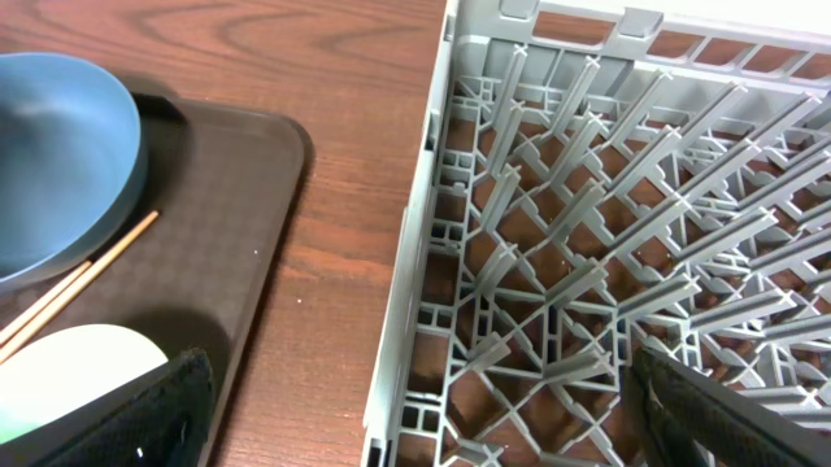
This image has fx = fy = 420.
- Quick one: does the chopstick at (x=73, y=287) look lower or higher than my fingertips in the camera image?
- The chopstick at (x=73, y=287) is higher in the camera image.
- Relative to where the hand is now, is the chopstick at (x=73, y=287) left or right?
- Going by the photo, left.
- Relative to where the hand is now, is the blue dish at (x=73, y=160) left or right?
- Going by the photo, left.
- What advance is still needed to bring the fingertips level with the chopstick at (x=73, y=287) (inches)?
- Roughly 7.3 inches ahead of the tips.
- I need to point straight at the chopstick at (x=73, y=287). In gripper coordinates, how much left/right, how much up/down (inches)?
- Move the gripper 9.7 inches to the left and 3.6 inches down.
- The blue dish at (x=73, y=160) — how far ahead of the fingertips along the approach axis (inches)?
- Looks like 10.6 inches.
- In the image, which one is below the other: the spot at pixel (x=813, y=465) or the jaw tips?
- The spot at pixel (x=813, y=465) appears below the jaw tips in the image.
